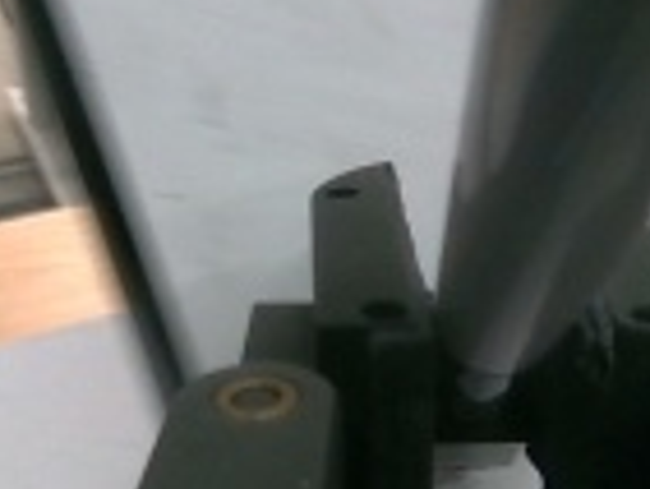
camera to pixel [2, 99] distance pls
[centimetres] -> Approx. 179.5 cm.
What distance is pixel [596, 408] from the camera at, in centimetres? -> Approx. 8.3 cm.
Give the depth of pixel [481, 468] relative to the camera. [centimetres] -> Approx. 10.6 cm.
I'd like the distance from the camera to pixel [297, 149]. [centimetres] -> Approx. 12.3 cm.
